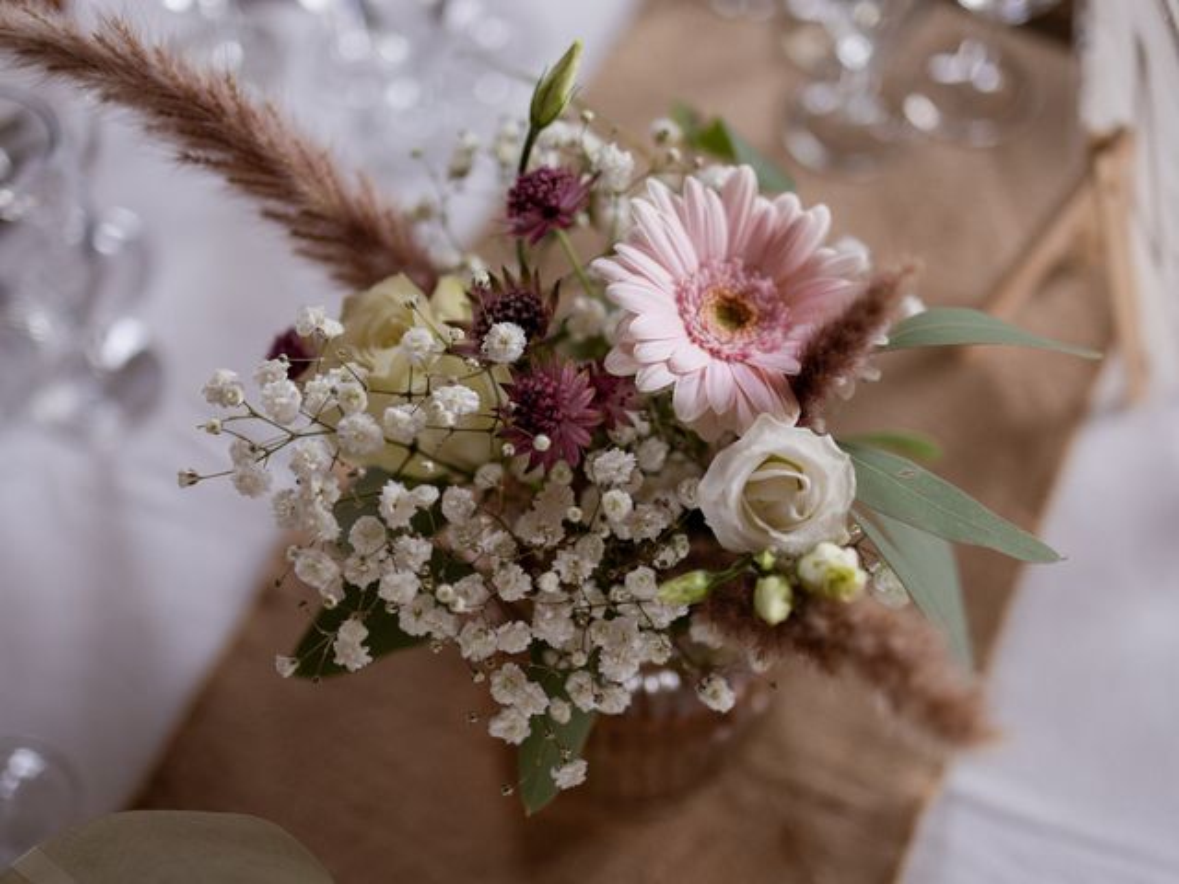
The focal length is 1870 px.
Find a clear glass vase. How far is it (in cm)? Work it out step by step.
Location: (669, 737)
Edge pixels: (584, 787), (770, 687)
Span in the image = sqrt((770 - 584)**2 + (787 - 687)**2) = 211 px
Real span ~ 8.8 cm
Depth = focal length * real span / span in the image = 1870 * 8.8 / 211 = 78.0 cm
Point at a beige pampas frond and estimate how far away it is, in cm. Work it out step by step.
Location: (866, 656)
Edge pixels: (715, 593), (984, 708)
Span in the image = sqrt((984 - 715)**2 + (708 - 593)**2) = 293 px
Real span ~ 8.5 cm
Depth = focal length * real span / span in the image = 1870 * 8.5 / 293 = 54.2 cm
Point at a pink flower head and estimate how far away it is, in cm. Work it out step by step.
Location: (723, 299)
Edge pixels: (684, 422), (752, 170)
Span in the image = sqrt((752 - 684)**2 + (422 - 170)**2) = 261 px
Real span ~ 8.5 cm
Depth = focal length * real span / span in the image = 1870 * 8.5 / 261 = 60.9 cm
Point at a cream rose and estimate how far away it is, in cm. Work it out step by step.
Location: (398, 372)
Edge pixels: (378, 284), (463, 468)
Span in the image = sqrt((463 - 378)**2 + (468 - 284)**2) = 203 px
Real span ~ 6.8 cm
Depth = focal length * real span / span in the image = 1870 * 6.8 / 203 = 62.6 cm
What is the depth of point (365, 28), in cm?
105.8
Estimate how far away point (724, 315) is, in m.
0.613
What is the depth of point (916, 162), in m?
1.031
